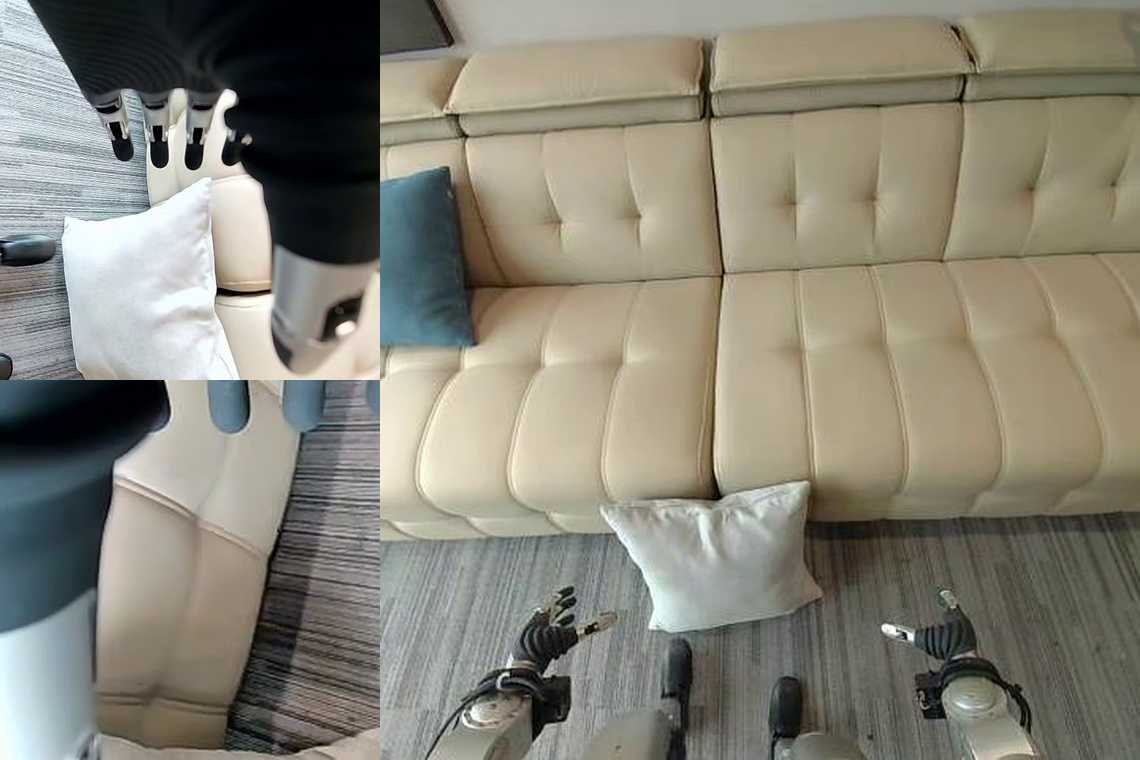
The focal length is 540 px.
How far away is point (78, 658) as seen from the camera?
0.260 ft

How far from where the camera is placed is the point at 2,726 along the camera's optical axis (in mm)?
77

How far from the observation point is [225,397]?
173 mm

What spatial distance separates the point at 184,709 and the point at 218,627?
9.2 centimetres

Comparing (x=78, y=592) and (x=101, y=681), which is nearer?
(x=78, y=592)

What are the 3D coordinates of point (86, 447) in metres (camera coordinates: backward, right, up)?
(-0.060, -0.011, 0.014)

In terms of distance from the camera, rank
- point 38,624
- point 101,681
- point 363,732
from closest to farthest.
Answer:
point 38,624
point 101,681
point 363,732

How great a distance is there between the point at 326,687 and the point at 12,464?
660 mm

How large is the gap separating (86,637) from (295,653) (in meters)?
0.647

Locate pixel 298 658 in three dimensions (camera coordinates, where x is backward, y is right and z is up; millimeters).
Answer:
(-697, 140, -112)

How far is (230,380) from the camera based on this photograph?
16.5cm

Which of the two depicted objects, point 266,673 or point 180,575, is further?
point 266,673

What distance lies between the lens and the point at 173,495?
0.488m

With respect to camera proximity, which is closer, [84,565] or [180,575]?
[84,565]

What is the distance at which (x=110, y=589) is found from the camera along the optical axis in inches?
17.59

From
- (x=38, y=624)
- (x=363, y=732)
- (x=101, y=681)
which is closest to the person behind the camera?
(x=38, y=624)

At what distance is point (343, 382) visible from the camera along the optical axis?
74.6 cm

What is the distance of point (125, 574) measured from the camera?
1.498 ft

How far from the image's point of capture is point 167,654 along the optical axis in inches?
20.08

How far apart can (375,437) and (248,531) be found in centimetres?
23.9

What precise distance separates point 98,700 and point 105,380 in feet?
1.357

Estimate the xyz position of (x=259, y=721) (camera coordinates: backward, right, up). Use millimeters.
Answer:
(-708, 90, -194)

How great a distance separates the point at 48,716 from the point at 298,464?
72.1 centimetres
